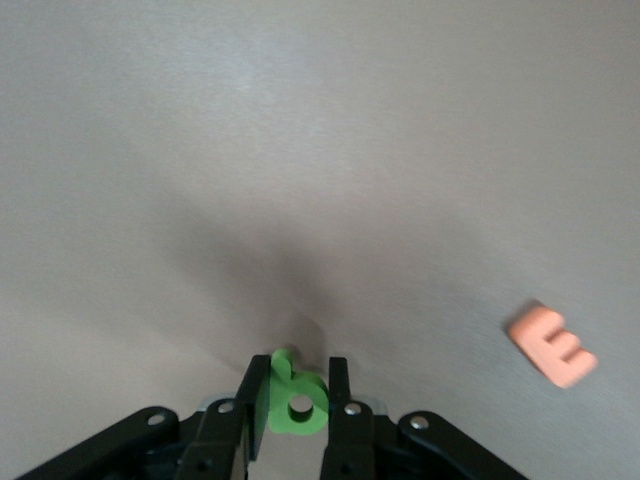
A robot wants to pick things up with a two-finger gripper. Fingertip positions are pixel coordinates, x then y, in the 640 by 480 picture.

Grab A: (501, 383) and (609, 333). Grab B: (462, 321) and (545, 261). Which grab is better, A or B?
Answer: A

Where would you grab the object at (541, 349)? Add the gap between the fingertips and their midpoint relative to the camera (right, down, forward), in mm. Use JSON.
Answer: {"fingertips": [[508, 376], [587, 314]], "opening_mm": 43, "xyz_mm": [98, 44, 168]}

